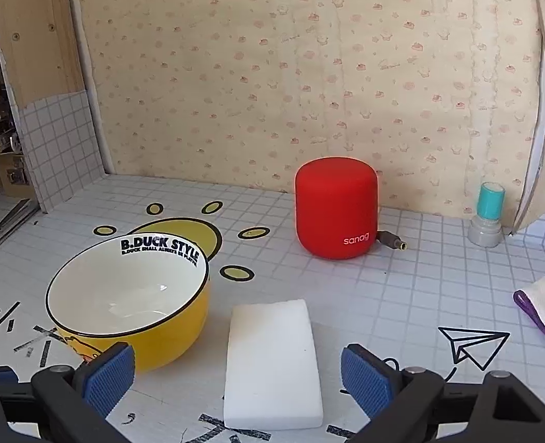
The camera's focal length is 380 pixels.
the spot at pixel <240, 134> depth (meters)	0.49
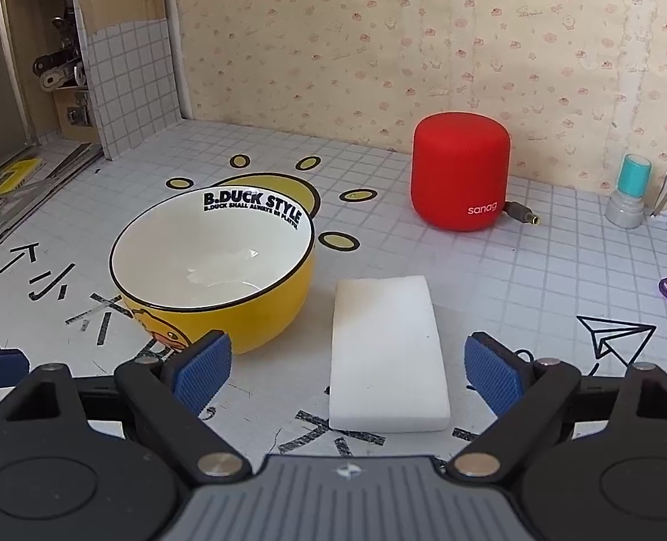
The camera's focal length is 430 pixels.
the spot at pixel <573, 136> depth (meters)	0.36
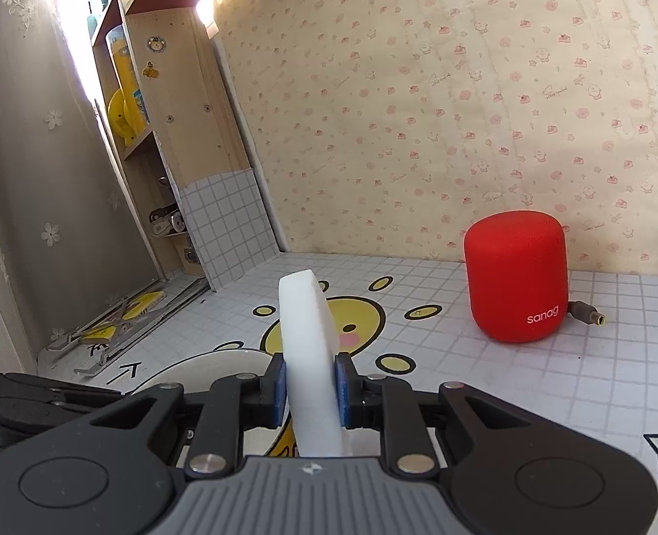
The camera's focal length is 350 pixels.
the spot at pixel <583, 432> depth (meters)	0.14
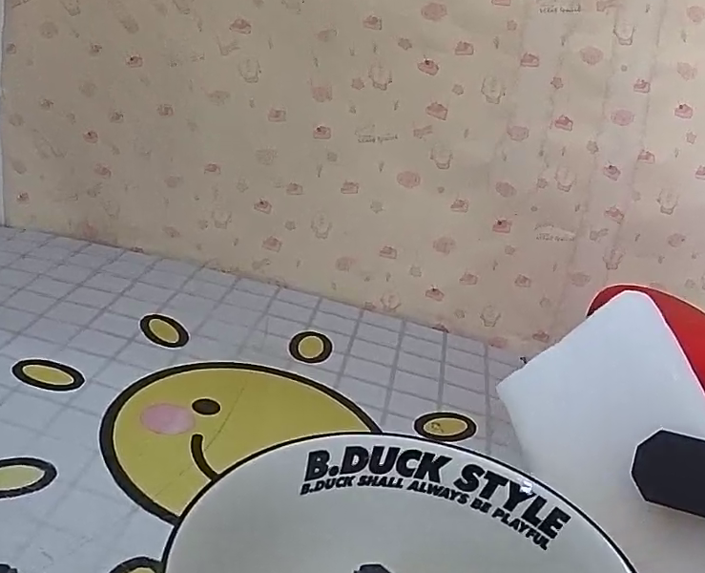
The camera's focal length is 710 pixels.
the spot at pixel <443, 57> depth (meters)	0.36
